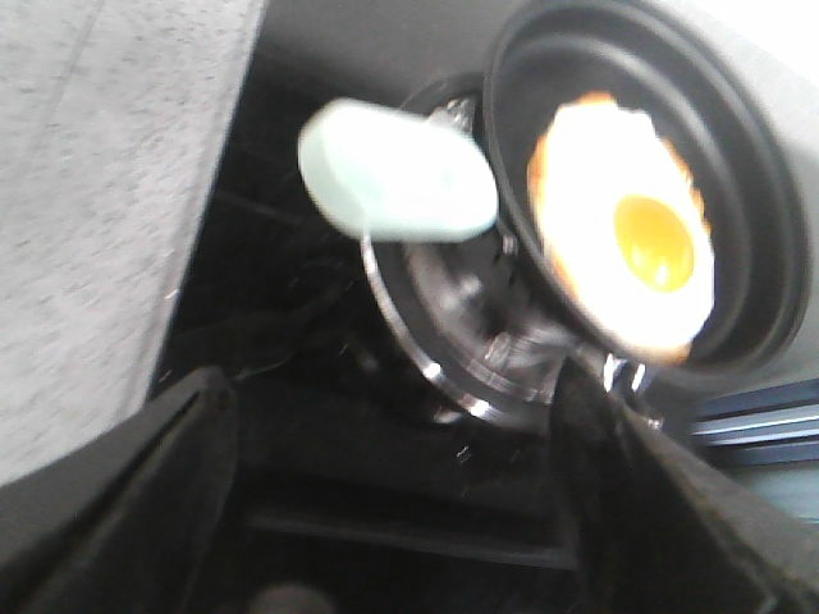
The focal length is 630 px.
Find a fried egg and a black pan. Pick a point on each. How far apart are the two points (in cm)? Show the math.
Fried egg: pixel (618, 207), depth ≈ 24.7 cm
Black pan: pixel (564, 50), depth ≈ 27.2 cm
Gap across the image ≈ 7.2 cm
Depth gap = 27.2 - 24.7 = 2.5 cm
Distance = √(gap across the image² + depth gap²) = √(7.2² + 2.5²) = 7.6 cm
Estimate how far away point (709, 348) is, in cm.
25.0
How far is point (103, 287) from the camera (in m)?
0.220
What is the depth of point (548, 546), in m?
0.268
